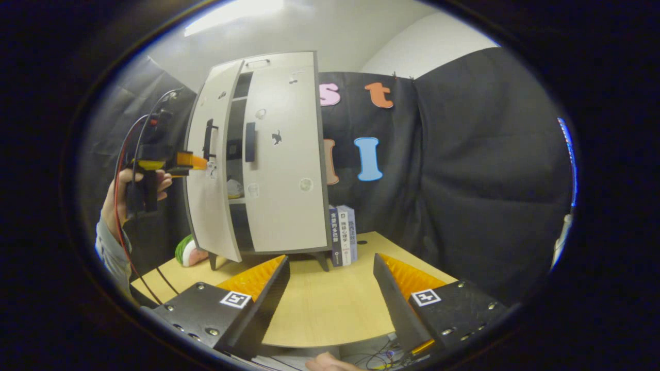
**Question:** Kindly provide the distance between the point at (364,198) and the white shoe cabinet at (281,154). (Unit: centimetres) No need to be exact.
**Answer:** 68 cm

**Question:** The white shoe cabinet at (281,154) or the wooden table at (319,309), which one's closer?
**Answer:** The wooden table

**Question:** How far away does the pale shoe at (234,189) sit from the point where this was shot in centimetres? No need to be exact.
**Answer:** 53 cm

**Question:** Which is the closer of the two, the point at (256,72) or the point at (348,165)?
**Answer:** The point at (256,72)

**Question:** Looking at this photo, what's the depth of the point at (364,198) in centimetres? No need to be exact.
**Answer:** 103 cm

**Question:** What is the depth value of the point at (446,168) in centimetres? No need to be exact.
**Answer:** 83 cm

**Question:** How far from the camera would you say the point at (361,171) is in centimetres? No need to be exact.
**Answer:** 102 cm

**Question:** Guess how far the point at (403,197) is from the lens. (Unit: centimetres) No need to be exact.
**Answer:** 107 cm

